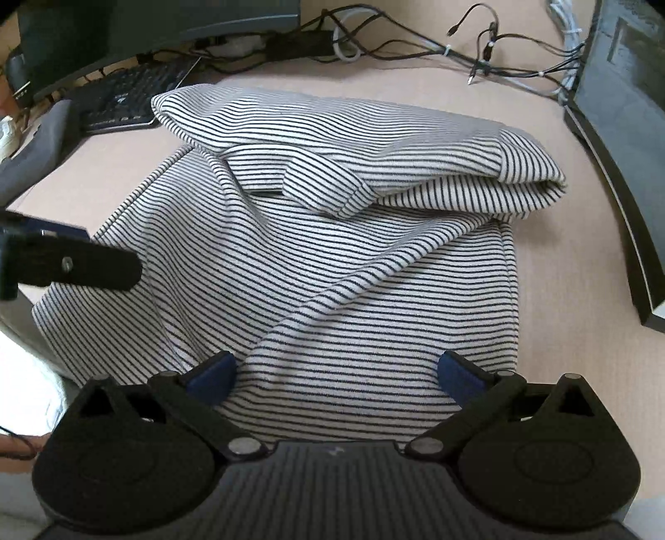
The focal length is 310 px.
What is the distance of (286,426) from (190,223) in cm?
13.1

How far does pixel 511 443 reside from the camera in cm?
5.1

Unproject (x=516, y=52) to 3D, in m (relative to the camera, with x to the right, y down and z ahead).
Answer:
(0.247, -0.313, 0.291)

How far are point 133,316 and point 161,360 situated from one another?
0.036m

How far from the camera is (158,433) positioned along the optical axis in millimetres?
53

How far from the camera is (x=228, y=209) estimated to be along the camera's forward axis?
17.4 centimetres

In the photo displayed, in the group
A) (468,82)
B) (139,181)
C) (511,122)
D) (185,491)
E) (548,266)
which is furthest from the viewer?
(468,82)

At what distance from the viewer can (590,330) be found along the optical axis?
0.134 meters

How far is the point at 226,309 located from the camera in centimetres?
14.5

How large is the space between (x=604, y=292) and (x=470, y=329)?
0.116 m

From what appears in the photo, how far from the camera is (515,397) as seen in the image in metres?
0.073

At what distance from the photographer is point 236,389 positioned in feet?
0.377

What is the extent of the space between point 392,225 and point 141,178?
0.722 ft

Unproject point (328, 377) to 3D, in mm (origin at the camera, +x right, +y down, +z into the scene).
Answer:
(-4, 38, 119)

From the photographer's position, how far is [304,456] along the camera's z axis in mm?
53

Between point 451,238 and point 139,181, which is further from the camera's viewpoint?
point 139,181

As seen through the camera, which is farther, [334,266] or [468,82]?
[468,82]

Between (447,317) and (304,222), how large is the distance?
90 millimetres

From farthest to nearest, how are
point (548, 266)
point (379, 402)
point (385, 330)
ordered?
point (548, 266), point (385, 330), point (379, 402)

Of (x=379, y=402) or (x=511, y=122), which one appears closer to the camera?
(x=379, y=402)

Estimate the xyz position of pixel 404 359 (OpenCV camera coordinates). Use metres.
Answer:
(0.028, 0.033, 0.125)

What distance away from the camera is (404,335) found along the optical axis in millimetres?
133

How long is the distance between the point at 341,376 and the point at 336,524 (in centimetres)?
8.3
